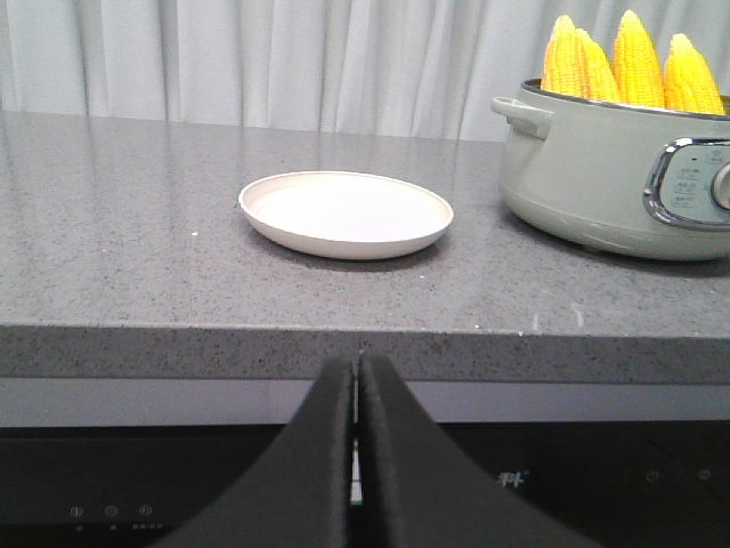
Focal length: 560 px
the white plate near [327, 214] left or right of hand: Left
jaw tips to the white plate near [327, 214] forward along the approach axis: 423 mm
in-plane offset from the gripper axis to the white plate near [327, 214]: Left: 16 mm and down: 98 mm
